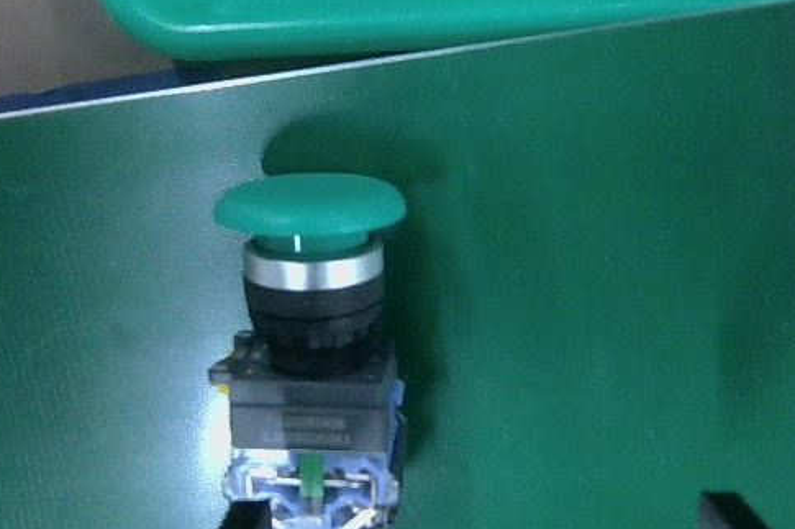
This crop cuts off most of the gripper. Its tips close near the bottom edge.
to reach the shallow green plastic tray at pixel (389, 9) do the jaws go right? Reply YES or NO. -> NO.
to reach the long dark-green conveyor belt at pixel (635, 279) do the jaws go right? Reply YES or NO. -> YES.
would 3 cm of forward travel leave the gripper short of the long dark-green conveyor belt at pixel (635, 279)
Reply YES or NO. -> NO.
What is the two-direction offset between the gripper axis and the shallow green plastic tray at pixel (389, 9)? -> To center the shallow green plastic tray at pixel (389, 9) on the tool axis, the gripper moves 22 mm to the left and 117 mm up.
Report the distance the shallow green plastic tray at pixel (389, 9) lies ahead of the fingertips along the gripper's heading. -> 65 mm in the pointing direction.
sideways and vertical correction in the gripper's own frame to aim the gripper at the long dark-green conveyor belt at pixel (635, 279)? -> It's 36 mm to the right and 48 mm up in the gripper's frame.
